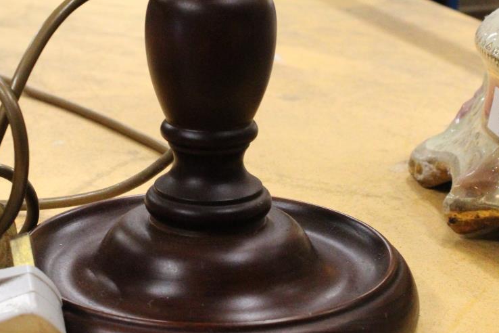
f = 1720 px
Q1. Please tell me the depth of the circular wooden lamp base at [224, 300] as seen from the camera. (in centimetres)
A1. It's roughly 62.8cm from the lens.

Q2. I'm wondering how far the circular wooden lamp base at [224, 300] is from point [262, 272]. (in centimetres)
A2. It comes to 1.7cm.

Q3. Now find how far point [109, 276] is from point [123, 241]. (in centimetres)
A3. Approximately 1.4cm.

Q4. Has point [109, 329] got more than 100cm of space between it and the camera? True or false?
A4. false

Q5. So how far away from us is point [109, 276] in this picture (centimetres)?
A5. The depth is 63.5cm.

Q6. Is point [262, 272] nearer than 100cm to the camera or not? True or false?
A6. true

